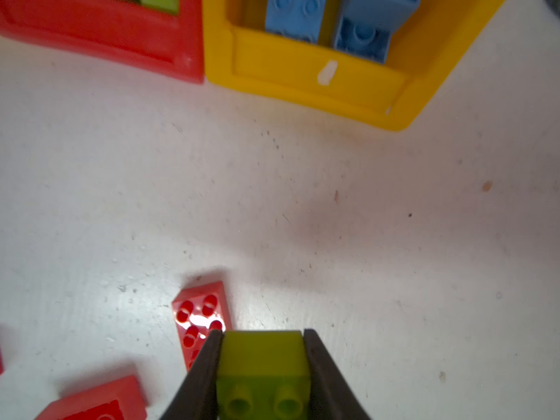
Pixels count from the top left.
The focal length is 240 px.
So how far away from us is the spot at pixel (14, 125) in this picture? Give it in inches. The depth is 5.8 in.
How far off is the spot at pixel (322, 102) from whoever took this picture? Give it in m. The spot at pixel (322, 102) sits about 0.136 m away.
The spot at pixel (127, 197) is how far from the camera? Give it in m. The depth is 0.158 m.
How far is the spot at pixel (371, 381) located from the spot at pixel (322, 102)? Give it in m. It's about 0.190 m.
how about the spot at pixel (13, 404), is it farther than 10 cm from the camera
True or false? true
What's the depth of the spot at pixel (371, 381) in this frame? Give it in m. I'd say 0.185 m.
